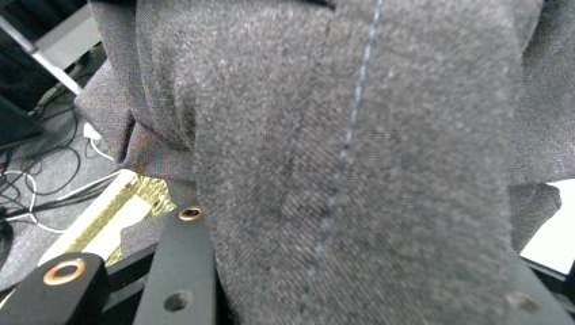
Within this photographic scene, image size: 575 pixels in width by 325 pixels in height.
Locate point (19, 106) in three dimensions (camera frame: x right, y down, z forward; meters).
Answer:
(-1.462, -0.309, 1.594)

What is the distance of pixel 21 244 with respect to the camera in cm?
122.5

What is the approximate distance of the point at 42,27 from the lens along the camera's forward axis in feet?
4.915

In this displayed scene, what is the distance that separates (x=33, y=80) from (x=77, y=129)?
43.8 centimetres

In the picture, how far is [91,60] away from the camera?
1837mm

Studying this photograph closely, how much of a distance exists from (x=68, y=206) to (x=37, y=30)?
3.046 ft

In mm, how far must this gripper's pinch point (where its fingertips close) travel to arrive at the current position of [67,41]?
1763

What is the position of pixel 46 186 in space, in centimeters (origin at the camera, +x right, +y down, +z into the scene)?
(-113.4, 11.0, 137.3)

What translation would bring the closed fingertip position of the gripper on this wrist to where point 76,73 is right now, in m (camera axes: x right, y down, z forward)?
(-1.305, -0.549, 1.679)

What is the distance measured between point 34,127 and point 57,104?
29.2cm

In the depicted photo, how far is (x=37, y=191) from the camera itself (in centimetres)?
136.5

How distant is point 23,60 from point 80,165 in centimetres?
71.4

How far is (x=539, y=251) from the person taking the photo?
29.1 cm

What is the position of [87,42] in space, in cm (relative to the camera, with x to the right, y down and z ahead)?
(-101.4, -61.0, 147.8)

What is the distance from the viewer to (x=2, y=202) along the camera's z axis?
136.9cm

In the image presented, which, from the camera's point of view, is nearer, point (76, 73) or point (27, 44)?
point (27, 44)

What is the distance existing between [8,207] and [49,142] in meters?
0.360

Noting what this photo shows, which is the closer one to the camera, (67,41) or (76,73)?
(67,41)

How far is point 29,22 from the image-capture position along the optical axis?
1444 millimetres

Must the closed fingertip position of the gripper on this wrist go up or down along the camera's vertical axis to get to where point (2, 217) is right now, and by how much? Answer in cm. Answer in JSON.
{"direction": "down", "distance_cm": 24.4}

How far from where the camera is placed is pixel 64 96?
169.3 centimetres

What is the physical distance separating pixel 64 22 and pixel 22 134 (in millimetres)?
585

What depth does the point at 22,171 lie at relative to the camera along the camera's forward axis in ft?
4.756

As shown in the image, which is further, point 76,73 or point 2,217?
point 76,73
